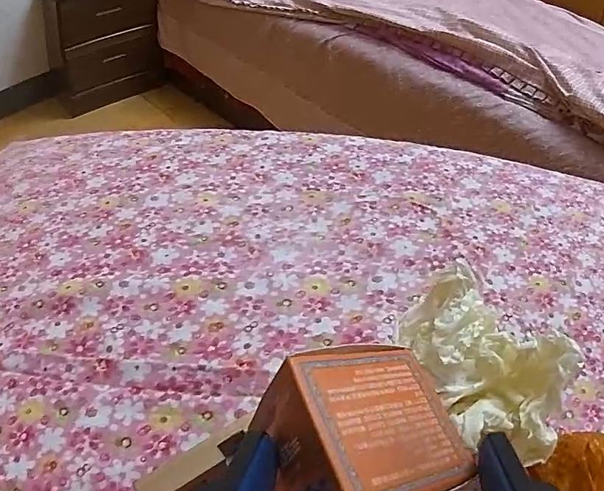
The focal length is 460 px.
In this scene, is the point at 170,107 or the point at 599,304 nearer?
the point at 599,304

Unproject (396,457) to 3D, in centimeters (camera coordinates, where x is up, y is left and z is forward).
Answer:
(-5.0, -2.2, 9.7)

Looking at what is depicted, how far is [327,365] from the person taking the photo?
11.3 cm

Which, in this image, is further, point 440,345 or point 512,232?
point 512,232

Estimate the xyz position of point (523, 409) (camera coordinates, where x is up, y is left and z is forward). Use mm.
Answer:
(-53, -72, 129)

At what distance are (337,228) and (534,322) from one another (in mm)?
113

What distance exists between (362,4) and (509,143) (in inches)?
21.12

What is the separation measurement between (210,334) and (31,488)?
99mm

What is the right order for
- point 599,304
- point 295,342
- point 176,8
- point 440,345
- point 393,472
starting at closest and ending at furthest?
1. point 393,472
2. point 440,345
3. point 295,342
4. point 599,304
5. point 176,8

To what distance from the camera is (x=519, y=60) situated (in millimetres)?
736

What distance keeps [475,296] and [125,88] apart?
5.897 ft

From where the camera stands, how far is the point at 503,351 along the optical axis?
0.139 meters

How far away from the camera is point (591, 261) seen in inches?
9.42

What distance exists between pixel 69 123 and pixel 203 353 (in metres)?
1.676

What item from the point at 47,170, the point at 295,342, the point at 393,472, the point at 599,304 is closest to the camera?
the point at 393,472

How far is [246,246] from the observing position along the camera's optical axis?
228 mm

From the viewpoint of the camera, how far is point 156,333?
185mm

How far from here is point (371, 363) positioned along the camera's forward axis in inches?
4.67

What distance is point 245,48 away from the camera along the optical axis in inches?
47.94

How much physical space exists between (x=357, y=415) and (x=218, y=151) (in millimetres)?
229

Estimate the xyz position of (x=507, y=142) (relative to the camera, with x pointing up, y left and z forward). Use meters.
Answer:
(0.193, -0.349, 0.726)

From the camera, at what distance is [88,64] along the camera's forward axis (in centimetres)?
148.6

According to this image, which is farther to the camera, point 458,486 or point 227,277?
point 227,277
